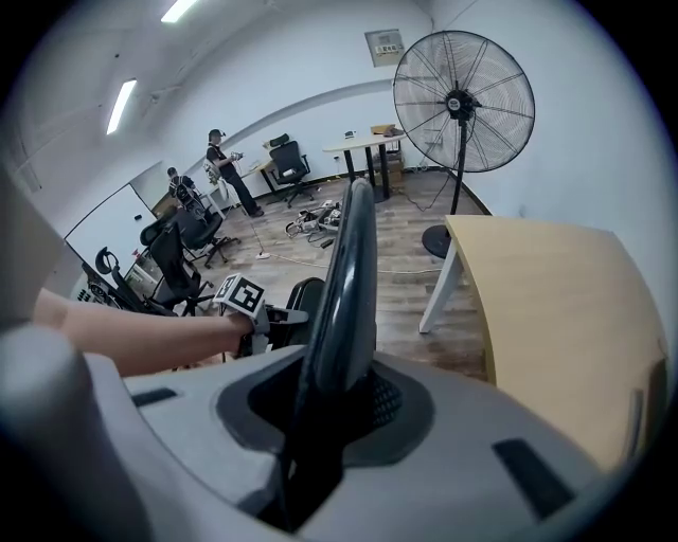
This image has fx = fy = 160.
Compare the depth of point 253,172 and point 385,262. Which is farther?
=> Point 253,172
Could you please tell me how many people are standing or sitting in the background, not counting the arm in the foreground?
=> Two people
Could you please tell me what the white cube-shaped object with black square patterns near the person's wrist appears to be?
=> It appears to be a cube with black-and-white fiducial markers on it.
Taking 4 feet as the threshold, is point 411,155 beyond it from the camera? (Y/N)
=> Y
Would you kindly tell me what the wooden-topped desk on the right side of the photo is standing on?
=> The wood-look floor
Does the backrest @ 288,161 lie farther from the camera than point 212,195? (Y/N)
=> N
